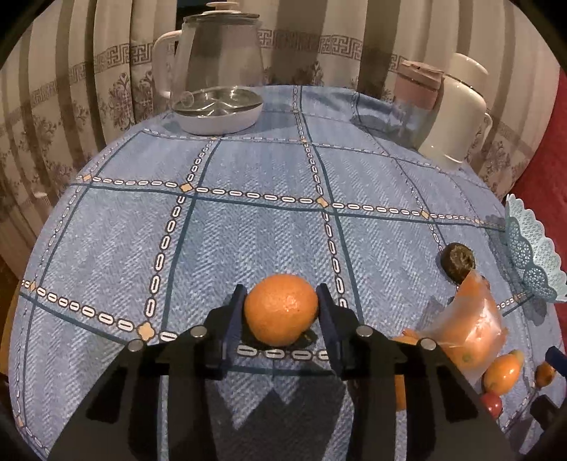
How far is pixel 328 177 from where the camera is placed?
0.23 metres

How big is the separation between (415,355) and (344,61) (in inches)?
19.36

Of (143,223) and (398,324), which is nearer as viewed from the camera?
(398,324)

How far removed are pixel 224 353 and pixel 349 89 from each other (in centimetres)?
49.7

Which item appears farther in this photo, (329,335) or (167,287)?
(167,287)

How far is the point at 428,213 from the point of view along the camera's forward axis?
213 millimetres

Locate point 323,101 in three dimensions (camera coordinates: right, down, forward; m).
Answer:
(0.086, -0.270, 0.382)

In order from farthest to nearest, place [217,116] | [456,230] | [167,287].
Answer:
[217,116]
[456,230]
[167,287]

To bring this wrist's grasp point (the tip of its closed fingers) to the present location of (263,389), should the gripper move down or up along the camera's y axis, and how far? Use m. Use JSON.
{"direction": "down", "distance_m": 0.050}

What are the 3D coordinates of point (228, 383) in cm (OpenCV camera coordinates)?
(-2.9, 8.1, 9.6)

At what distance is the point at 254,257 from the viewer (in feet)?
0.50

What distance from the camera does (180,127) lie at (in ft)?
0.93

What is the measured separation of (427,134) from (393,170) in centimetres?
18.5

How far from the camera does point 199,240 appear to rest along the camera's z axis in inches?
6.04

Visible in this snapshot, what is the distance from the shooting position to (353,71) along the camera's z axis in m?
0.35

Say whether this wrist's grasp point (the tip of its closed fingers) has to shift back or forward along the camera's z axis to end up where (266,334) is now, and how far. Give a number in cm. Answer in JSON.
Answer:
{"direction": "back", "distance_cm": 3.3}

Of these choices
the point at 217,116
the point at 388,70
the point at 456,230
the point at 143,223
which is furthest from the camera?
the point at 388,70

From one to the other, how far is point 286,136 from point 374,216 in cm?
17.5

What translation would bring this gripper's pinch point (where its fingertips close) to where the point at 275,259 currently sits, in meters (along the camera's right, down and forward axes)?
(-0.004, -0.016, 0.023)

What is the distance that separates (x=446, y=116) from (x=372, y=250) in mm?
340

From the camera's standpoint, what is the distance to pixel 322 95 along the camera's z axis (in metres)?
0.38

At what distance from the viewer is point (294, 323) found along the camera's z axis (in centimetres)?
9.7

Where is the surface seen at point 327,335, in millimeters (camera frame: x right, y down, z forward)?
(21, 46, 89)

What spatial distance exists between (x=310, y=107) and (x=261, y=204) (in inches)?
12.04

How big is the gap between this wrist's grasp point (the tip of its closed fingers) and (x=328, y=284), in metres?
0.04

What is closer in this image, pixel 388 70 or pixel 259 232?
pixel 259 232

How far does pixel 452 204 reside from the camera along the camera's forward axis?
23.6 centimetres
